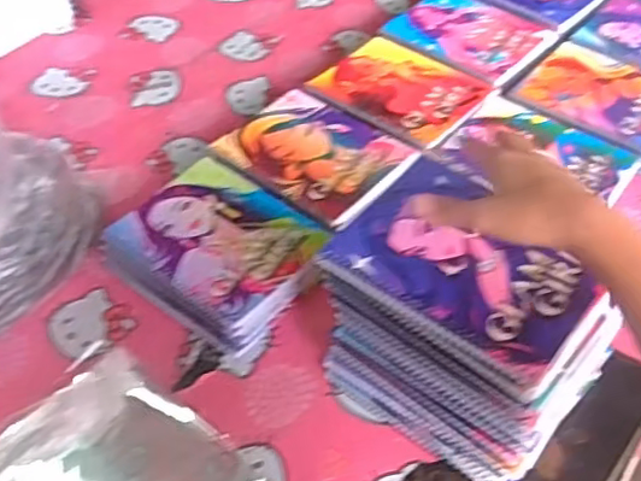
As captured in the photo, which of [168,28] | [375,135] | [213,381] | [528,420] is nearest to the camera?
[528,420]

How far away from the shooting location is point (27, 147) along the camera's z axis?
0.787m

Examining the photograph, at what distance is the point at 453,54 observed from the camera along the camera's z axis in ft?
3.259

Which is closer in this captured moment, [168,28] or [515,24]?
[515,24]

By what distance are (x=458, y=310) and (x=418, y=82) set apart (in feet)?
1.618

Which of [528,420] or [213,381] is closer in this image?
[528,420]

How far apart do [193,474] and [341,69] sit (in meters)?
0.565

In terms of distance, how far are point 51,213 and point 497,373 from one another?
473mm

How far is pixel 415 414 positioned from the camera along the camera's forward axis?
0.632m

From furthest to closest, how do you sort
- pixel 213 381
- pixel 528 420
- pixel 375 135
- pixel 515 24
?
1. pixel 515 24
2. pixel 375 135
3. pixel 213 381
4. pixel 528 420

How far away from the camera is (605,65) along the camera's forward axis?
0.944 m

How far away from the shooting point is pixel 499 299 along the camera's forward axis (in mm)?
537

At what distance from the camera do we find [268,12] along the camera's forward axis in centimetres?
118.4

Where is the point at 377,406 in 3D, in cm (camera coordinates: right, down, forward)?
(5.3, 15.0, 66.1)

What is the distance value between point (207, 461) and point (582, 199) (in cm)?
40.8

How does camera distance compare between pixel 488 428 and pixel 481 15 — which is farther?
pixel 481 15

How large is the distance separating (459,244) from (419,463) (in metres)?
0.202

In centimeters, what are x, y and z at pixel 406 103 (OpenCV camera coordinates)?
(11.1, -17.5, 92.0)

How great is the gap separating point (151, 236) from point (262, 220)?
0.116m

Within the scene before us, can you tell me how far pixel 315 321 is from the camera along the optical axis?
2.423 feet

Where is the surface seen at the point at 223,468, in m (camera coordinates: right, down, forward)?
(-0.083, 0.199, 0.654)

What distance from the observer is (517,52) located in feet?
3.244

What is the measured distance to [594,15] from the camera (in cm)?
104.3
